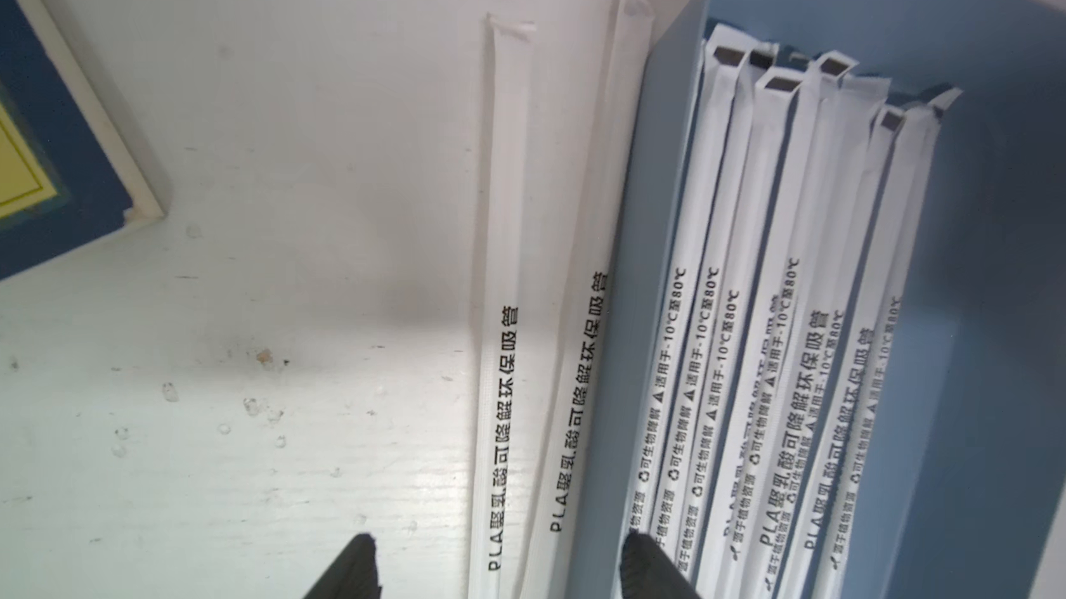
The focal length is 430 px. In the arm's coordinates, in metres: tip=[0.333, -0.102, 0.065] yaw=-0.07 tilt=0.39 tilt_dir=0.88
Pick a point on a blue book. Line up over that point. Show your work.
Blue book: pixel (26, 179)
Where the gripper would land: (476, 442)
Gap right in the picture: about -0.109 m
Gap up in the picture: about 0.080 m
Picture right, in the arm's axes = (cos(yaw), sin(yaw)) = (cos(-0.07), sin(-0.07)) = (0.998, -0.070)
Picture up, in the arm's axes = (-sin(yaw), cos(yaw)) = (0.070, 0.998)
Move = gap right * picture right + gap up * picture up = -0.109 * (0.998, -0.070) + 0.080 * (0.070, 0.998) = (-0.103, 0.087) m
Goal = tip + move = (0.333, -0.102) + (-0.103, 0.087) = (0.230, -0.015) m
Length of the move = sqrt((-0.103)^2 + 0.087^2) = 0.135 m
Lined up before the move (within 0.02 m)? 0.135 >= 0.02, so no
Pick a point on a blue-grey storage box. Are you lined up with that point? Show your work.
Blue-grey storage box: pixel (1015, 281)
Where the gripper would land: (476, 442)
Gap right in the picture: about 0.231 m
Gap up in the picture: about 0.047 m
Picture right, in the arm's axes = (cos(yaw), sin(yaw)) = (cos(-0.07), sin(-0.07)) = (0.998, -0.070)
Picture up, in the arm's axes = (-sin(yaw), cos(yaw)) = (0.070, 0.998)
Move = gap right * picture right + gap up * picture up = 0.231 * (0.998, -0.070) + 0.047 * (0.070, 0.998) = (0.234, 0.031) m
Goal = tip + move = (0.333, -0.102) + (0.234, 0.031) = (0.567, -0.071) m
Length of the move = sqrt(0.234^2 + 0.031^2) = 0.236 m
Lined up (within 0.02 m)? 0.236 >= 0.02, so no
